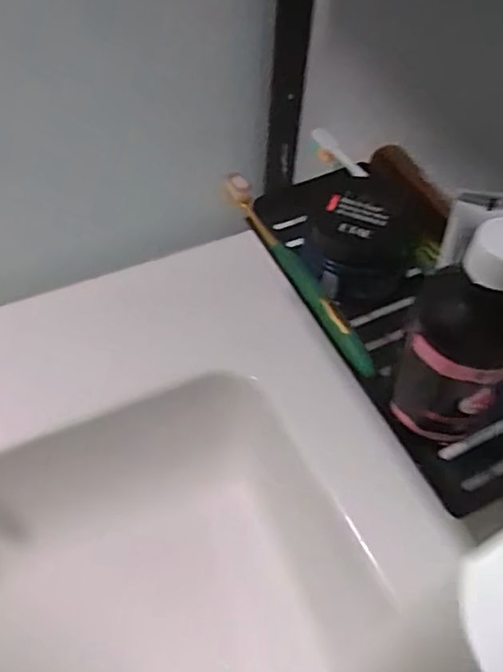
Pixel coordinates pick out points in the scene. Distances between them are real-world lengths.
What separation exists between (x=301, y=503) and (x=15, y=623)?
25.2cm

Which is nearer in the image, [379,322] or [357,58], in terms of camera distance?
[379,322]

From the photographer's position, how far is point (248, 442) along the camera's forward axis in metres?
0.525

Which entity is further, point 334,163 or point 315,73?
point 315,73

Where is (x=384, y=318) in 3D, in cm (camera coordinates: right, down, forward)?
(8.4, -1.1, 38.7)

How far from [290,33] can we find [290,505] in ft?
1.295

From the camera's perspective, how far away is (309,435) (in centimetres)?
51.7

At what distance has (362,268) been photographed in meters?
0.373

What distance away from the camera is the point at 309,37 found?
0.505 meters

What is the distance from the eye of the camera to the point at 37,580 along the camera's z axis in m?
0.515

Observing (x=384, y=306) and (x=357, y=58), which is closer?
(x=384, y=306)

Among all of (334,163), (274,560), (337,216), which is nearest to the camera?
(337,216)

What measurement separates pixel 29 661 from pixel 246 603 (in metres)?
0.179

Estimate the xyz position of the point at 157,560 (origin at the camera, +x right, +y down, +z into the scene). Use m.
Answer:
(-0.082, 0.195, 0.535)

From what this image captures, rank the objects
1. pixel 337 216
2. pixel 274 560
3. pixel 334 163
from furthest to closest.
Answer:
pixel 274 560, pixel 334 163, pixel 337 216

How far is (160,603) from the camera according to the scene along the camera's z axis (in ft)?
1.735

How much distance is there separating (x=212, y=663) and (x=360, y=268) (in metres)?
0.357

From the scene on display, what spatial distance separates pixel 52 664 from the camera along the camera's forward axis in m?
0.498

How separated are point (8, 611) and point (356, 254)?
1.313 feet

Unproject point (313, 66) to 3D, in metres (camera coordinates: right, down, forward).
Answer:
(0.056, -0.243, 0.549)

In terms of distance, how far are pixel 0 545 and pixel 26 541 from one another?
0.021 meters

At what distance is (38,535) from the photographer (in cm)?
52.2

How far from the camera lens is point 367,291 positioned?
382 millimetres
